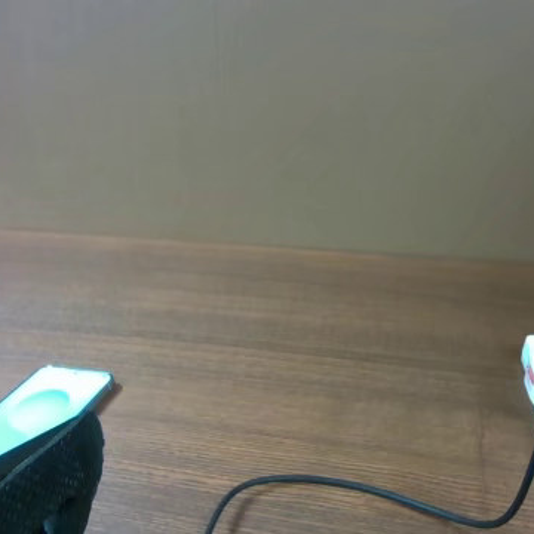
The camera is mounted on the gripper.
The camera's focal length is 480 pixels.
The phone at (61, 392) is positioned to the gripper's left.
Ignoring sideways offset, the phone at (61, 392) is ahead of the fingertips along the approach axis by 22 cm.
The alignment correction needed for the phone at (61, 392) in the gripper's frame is 21 cm to the left and 17 cm down.
